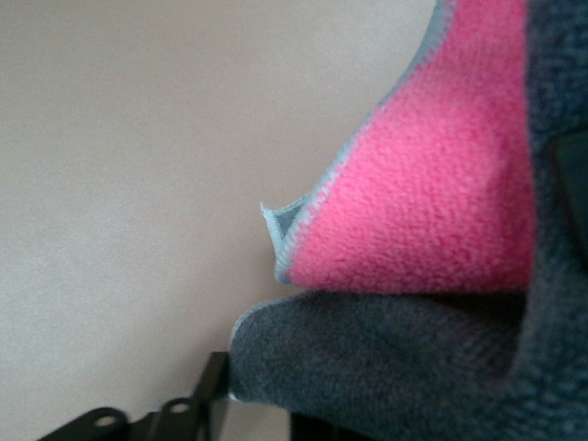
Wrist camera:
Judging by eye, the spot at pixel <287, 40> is 361mm from the camera.
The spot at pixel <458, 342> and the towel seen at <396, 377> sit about 15mm from each other.
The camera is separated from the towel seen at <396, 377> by 85mm.
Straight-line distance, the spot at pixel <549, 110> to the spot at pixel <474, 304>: 42mm.
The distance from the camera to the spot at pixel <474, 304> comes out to 88mm.
